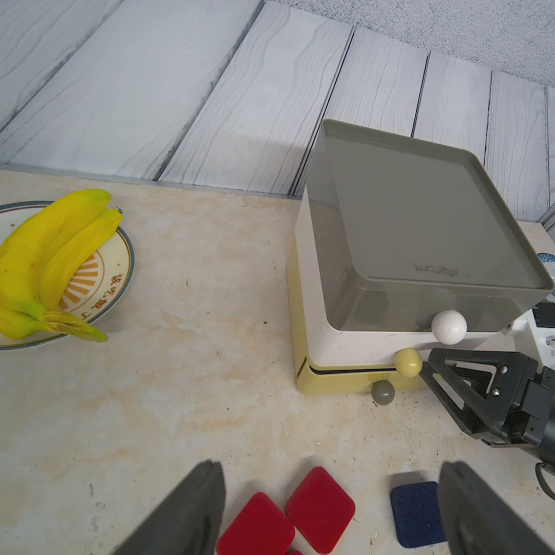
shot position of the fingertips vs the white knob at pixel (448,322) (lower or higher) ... lower
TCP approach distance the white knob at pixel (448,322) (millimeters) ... 159
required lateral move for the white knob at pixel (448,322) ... right
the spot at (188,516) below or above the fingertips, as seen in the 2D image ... below
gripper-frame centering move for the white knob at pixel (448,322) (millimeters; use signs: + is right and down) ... 106, 49
